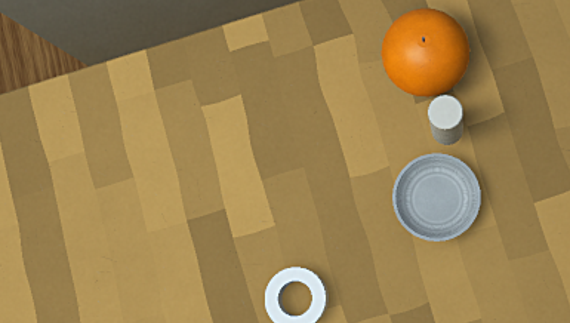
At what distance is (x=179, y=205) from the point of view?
2.850 feet

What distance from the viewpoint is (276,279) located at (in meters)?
0.820

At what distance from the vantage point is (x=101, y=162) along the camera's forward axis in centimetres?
89.1

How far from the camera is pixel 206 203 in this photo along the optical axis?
0.864m

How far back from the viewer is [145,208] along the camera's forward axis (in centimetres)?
87.5

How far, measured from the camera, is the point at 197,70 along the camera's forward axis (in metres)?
0.886

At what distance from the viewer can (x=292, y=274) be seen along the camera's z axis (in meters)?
0.817

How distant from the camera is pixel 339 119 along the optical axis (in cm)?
85.0
